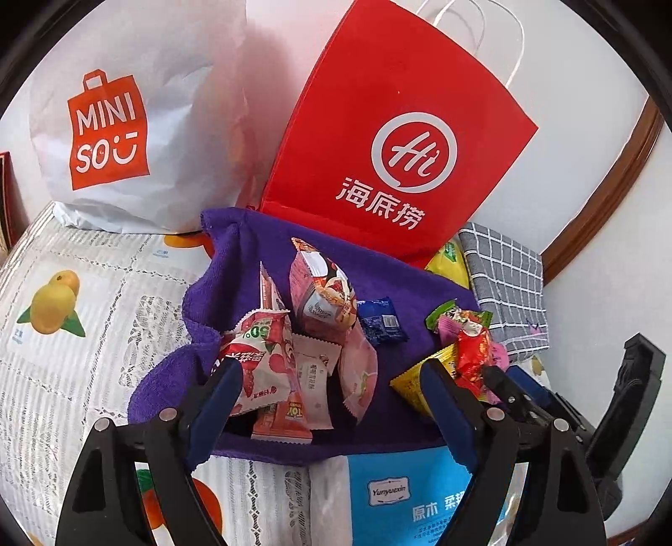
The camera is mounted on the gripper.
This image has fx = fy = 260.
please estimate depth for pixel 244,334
14.9 centimeters.

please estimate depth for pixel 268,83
21.8 centimeters.

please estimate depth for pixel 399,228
27.0 centimeters.

